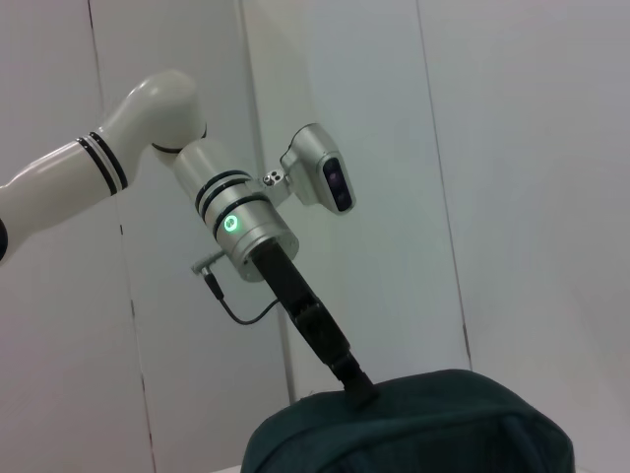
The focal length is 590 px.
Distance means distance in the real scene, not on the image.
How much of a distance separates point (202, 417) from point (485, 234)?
103.8cm

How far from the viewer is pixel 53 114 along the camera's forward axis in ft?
4.571

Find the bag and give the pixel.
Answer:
[413, 429]

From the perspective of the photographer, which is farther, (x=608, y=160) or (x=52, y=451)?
(x=52, y=451)

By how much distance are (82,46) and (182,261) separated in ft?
1.831

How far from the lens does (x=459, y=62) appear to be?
2.362 feet

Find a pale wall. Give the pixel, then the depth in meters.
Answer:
[511, 149], 0.660 meters

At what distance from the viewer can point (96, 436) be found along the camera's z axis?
1447 millimetres

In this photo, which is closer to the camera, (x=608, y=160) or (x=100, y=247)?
(x=608, y=160)

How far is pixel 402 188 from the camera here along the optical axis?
870 mm

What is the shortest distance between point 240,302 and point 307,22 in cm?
72.9

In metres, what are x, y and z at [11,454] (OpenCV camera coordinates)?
(-0.724, 0.505, 1.401)

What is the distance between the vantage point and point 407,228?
34.40 inches

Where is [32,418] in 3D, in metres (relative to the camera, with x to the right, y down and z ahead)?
(-0.677, 0.422, 1.412)

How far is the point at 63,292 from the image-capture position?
4.681 ft

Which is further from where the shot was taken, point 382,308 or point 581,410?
point 382,308

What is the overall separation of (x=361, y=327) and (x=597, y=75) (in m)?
0.621

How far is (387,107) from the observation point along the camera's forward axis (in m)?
0.880

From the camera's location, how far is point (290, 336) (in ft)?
5.042
